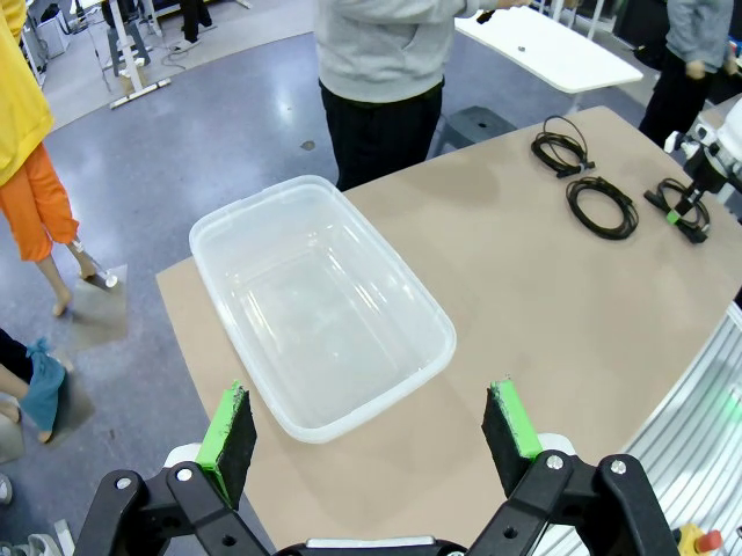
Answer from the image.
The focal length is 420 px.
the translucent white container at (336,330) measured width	21.2 cm
